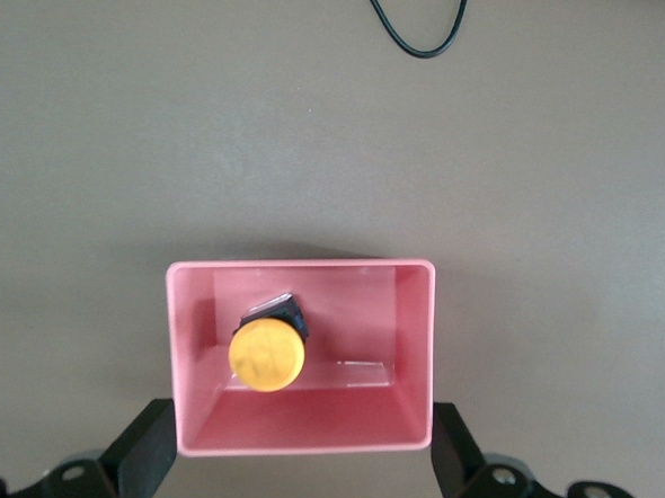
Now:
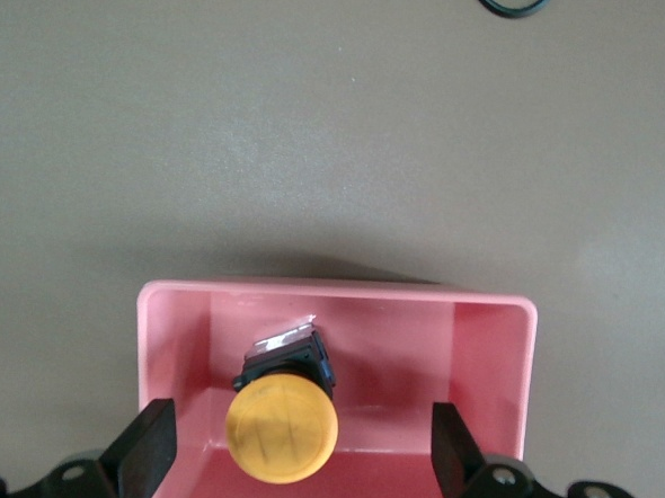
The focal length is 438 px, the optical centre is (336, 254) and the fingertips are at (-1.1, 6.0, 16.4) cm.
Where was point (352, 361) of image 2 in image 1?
[321, 319]
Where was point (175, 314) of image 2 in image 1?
[191, 287]
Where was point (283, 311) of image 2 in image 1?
[268, 284]
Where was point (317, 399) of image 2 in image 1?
[289, 333]
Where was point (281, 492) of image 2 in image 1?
[273, 414]
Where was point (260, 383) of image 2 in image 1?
[250, 325]
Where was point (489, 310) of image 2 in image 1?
[409, 272]
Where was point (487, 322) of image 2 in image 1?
[409, 282]
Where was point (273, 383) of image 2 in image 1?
[259, 324]
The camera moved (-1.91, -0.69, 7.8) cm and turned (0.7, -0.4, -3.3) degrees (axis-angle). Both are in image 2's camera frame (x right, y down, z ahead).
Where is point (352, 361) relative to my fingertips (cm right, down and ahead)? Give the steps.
In image 1: (321, 319)
Lens distortion: small
With the camera's turn undone = (321, 319) rotated by (-0.7, 0.4, 3.3) degrees = (320, 324)
Shift in y = 324 - 361 = -37 px
Pixels from centre = 324 - 254 = 70 px
Depth = (focal length × move down - pixels from centre × move ahead) / shift = (438 × (-0.69) - 70 × 7.8) / (-37) = (-302.22 - 546) / (-37) = -848.22 / (-37) = 22.9 cm
Right of the camera = (x - centre x) × depth / focal length = (352 - 336) × 22.9 / 438 = 0.8 cm
Down from the camera = (y - centre y) × depth / focal length = (361 - 254) × 22.9 / 438 = 5.6 cm
Offset = (right, down, depth) - fingertips = (0.8, 5.6, 22.9) - (-1.1, 6.0, 16.4) = (1.9, -0.4, 6.5) cm
Is that point where the fingertips would close? no
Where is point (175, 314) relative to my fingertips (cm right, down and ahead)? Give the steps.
In image 1: (191, 287)
Lens distortion: small
With the camera's turn undone = (191, 287) rotated by (-0.7, 0.4, 3.3) degrees = (192, 284)
Shift in y = 284 - 314 = -30 px
Pixels from centre = 284 - 254 = 30 px
Depth = (focal length × move down - pixels from centre × move ahead) / shift = (438 × (-0.69) - 30 × 7.8) / (-30) = (-302.22 - 234) / (-30) = -536.22 / (-30) = 17.9 cm
Right of the camera = (x - centre x) × depth / focal length = (175 - 336) × 17.9 / 438 = -6.6 cm
Down from the camera = (y - centre y) × depth / focal length = (314 - 254) × 17.9 / 438 = 2.5 cm
Offset = (right, down, depth) - fingertips = (-6.6, 2.5, 17.9) - (-1.1, 6.0, 16.4) = (-5.5, -3.5, 1.5) cm
Is that point where the fingertips would close? no
